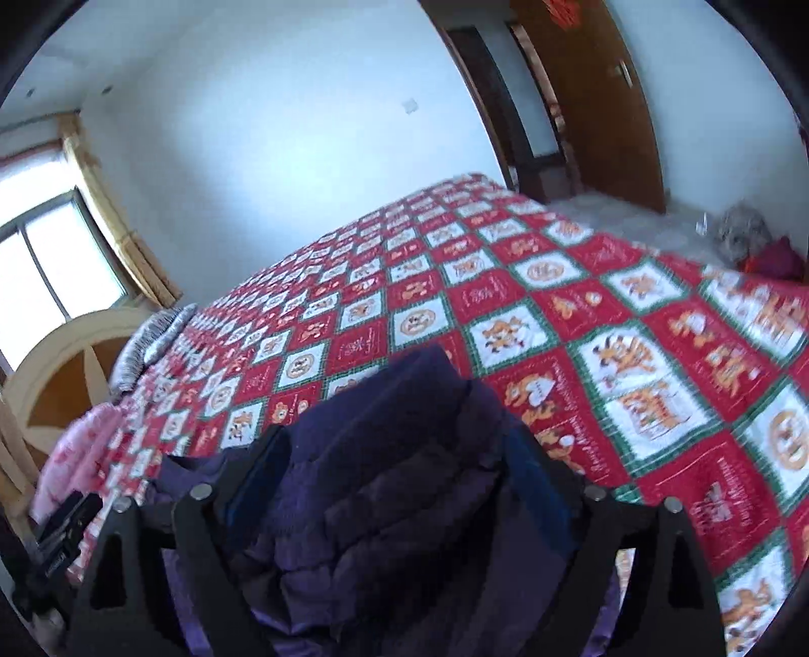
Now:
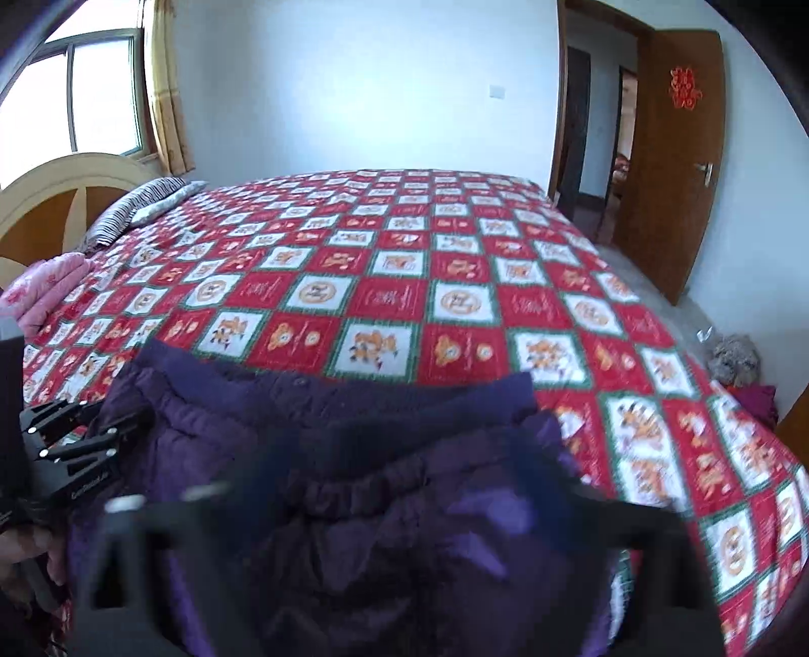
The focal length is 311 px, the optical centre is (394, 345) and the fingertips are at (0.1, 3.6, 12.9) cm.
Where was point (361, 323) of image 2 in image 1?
[338, 377]
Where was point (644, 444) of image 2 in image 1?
[633, 374]
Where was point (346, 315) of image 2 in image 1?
[325, 376]
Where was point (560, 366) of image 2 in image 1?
[520, 337]
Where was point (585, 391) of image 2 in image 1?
[550, 351]
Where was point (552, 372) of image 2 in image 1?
[512, 347]
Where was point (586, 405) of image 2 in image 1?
[554, 363]
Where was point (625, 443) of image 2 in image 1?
[609, 382]
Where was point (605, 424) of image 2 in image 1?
[580, 373]
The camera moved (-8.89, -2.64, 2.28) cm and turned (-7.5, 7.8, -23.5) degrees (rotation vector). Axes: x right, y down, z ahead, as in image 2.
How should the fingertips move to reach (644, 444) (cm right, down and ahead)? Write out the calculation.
In image 1: (633, 374)
Lens distortion: too large to triangulate
Depth ≈ 21.7 cm
Right of the camera ≈ 24.3 cm
Down from the camera ≈ 9.7 cm
Offset = (right, down, depth) − fingertips = (24.3, 9.7, 21.7) − (0.1, 3.6, 12.9) = (24.2, 6.1, 8.8) cm
Between the fingers? no
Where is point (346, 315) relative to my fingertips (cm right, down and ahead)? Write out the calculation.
In image 1: (325, 376)
Lens distortion: small
Without the rotation = (325, 376) rotated by (7.5, -7.8, 23.5) degrees = (281, 296)
Disparity in x = 281 − 346 = -65 px
Pixels from centre = 281 − 394 = -113 px
Depth = (focal length × move right − pixels from centre × move ahead) ÷ disparity = (311 × (-8.89) − (-113) × 2.28) ÷ (-65) = (-2764.79 − (-257.64)) ÷ (-65) = -2507.15 ÷ (-65) = 38.6 cm
Right of the camera ≈ -6.1 cm
Down from the camera ≈ -3.7 cm
Offset = (right, down, depth) − fingertips = (-6.1, -3.7, 38.6) − (0.1, 3.6, 12.9) = (-6.2, -7.3, 25.7) cm
Between the fingers? no
